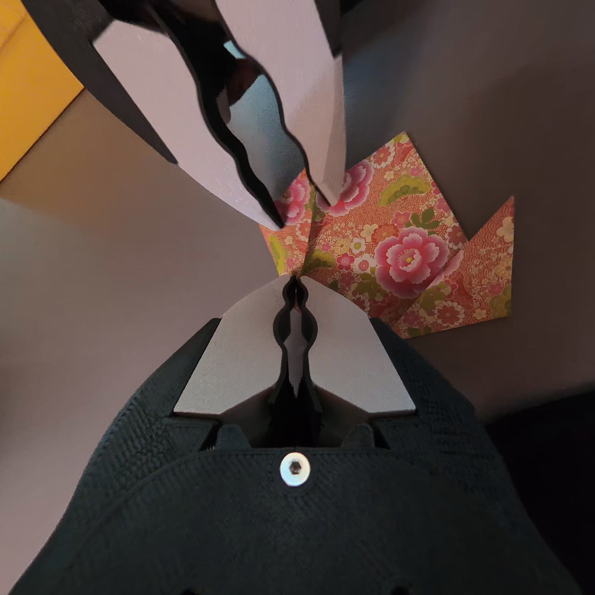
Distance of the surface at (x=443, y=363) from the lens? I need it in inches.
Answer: The surface at (x=443, y=363) sits about 4.7 in away.
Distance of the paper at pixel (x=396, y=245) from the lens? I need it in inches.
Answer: The paper at pixel (x=396, y=245) sits about 5.1 in away.
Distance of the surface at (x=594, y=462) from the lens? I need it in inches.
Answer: The surface at (x=594, y=462) sits about 3.3 in away.
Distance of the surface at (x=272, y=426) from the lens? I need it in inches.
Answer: The surface at (x=272, y=426) sits about 5.7 in away.
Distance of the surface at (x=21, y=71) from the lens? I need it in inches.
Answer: The surface at (x=21, y=71) sits about 8.4 in away.
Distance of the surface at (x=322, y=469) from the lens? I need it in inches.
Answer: The surface at (x=322, y=469) sits about 1.9 in away.
